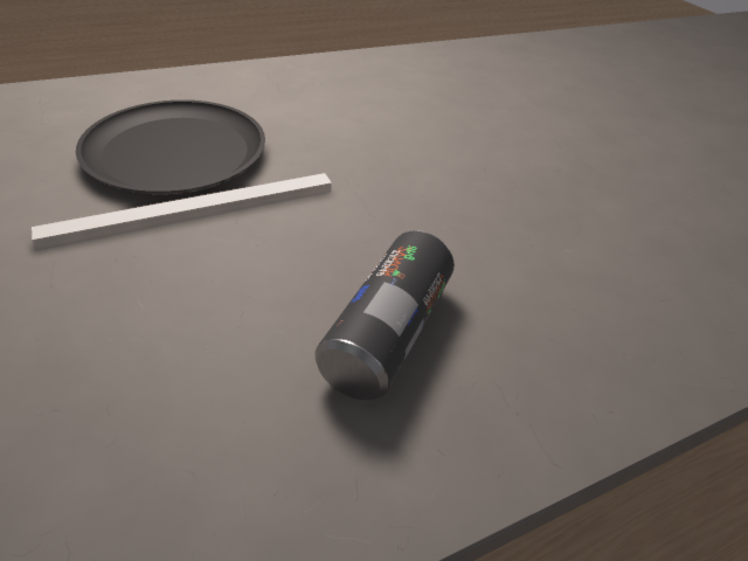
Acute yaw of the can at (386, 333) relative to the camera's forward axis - 21 degrees
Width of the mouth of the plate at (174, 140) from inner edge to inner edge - 6.9 in
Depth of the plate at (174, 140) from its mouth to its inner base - 0.5 in
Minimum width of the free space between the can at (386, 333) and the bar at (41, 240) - 5.0 in
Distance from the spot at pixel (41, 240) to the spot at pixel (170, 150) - 6.7 in
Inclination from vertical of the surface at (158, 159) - 90 degrees
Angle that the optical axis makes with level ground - 43 degrees
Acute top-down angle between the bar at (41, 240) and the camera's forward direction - 61 degrees
